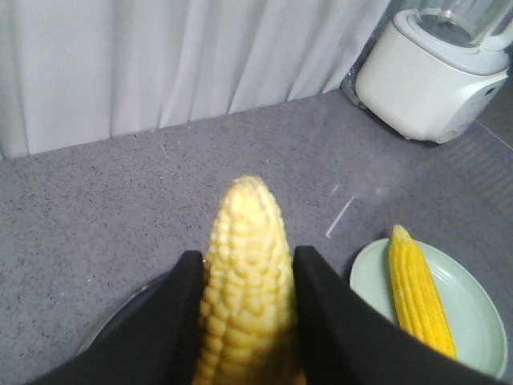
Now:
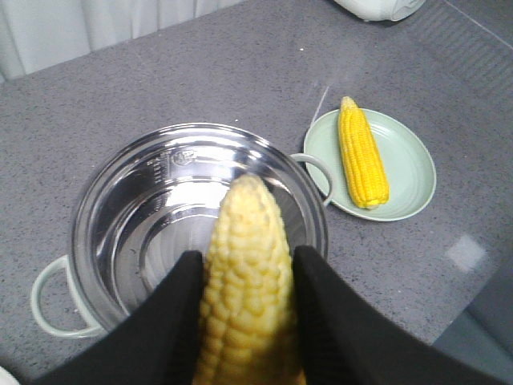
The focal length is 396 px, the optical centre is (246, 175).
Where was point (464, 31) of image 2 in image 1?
[508, 162]
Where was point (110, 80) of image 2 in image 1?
[127, 172]
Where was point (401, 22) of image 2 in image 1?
[443, 145]
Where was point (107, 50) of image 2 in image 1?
[128, 138]
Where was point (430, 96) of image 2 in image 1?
[482, 231]
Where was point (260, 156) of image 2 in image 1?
hidden
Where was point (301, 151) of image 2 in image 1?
hidden
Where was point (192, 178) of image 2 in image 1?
hidden
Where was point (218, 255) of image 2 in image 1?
moved
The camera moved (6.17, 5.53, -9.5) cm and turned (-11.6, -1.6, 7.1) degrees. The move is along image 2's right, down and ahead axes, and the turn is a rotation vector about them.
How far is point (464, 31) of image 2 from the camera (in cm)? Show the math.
Match in image 1: (508, 162)
Lens distortion: small
With the camera's turn undone = (508, 162) rotated by (11.6, 1.6, -7.1) degrees = (525, 44)
Parallax in x = 525 - 464 = 61 px
Pixels from centre = 525 - 246 = 279 px
Depth = (focal length · move right - pixels from centre · move ahead) / parallax = (396 · 6.17 - 279 · (-9.5)) / 61 = (2443.32 - (-2650.5)) / 61 = 5093.82 / 61 = 83.5 cm
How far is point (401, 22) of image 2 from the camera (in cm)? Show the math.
Match in image 1: (443, 145)
Lens distortion: small
With the camera's turn undone = (443, 145) rotated by (11.6, 1.6, -7.1) degrees = (455, 34)
Parallax in x = 455 - 401 = 54 px
Pixels from centre = 455 - 246 = 209 px
Depth = (focal length · move right - pixels from centre · move ahead) / parallax = (396 · 6.17 - 209 · (-9.5)) / 54 = (2443.32 - (-1985.5)) / 54 = 4428.82 / 54 = 82.0 cm
